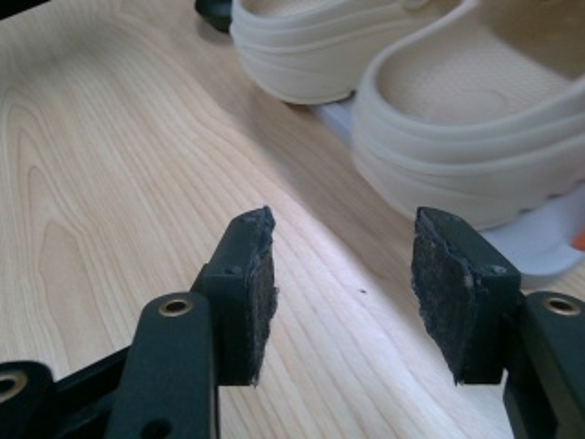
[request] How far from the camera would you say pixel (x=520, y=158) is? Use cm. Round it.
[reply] About 14 centimetres.
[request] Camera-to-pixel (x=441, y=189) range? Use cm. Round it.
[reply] About 15 centimetres.
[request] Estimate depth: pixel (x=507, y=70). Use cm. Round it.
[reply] About 18 centimetres.
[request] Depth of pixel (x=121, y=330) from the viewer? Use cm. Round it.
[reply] About 19 centimetres.
